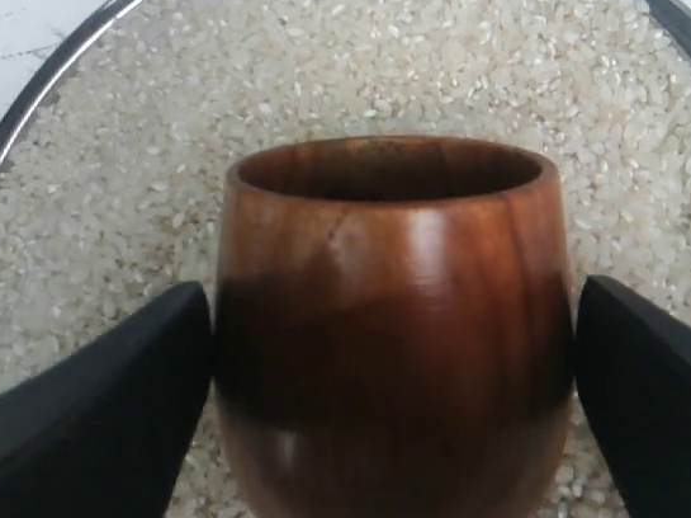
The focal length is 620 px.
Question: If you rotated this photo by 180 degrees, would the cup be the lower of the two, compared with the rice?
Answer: no

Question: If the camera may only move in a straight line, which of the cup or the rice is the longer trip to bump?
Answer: the rice

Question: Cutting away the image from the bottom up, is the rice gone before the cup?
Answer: no

